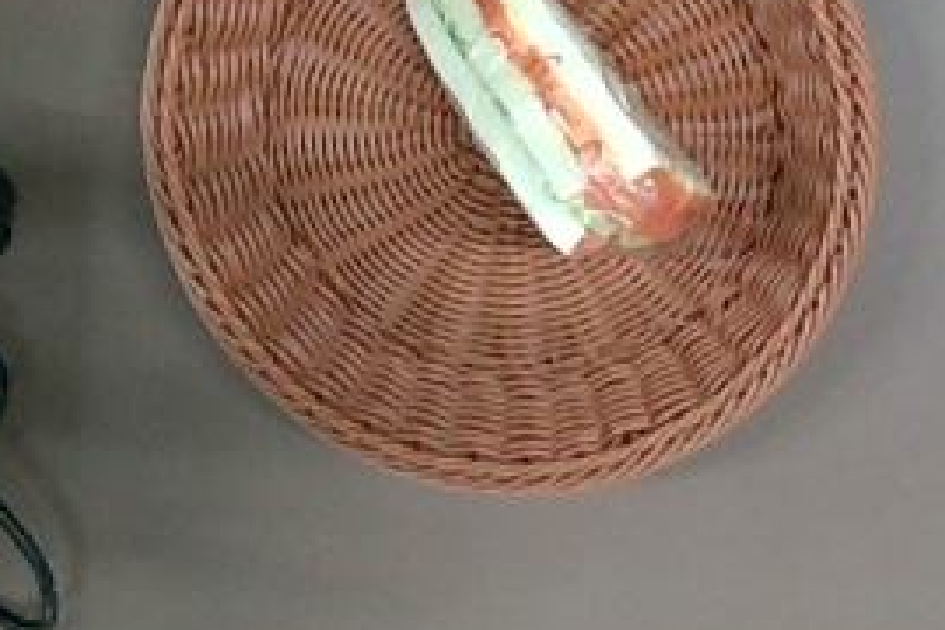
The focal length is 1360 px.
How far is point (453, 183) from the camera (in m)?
0.585
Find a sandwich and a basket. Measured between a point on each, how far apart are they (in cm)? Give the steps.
Sandwich: at (551, 92), depth ~ 48.1 cm
Basket: at (292, 250), depth ~ 58.9 cm
Difference in the image plane ~ 13.1 cm
Depth difference = 58.9 - 48.1 = 10.8 cm
Distance = sqrt(difference in the image plane**2 + depth difference**2) = sqrt(13.1**2 + 10.8**2) = 17.0 cm
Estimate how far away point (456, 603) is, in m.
0.649
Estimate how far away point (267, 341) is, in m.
0.569
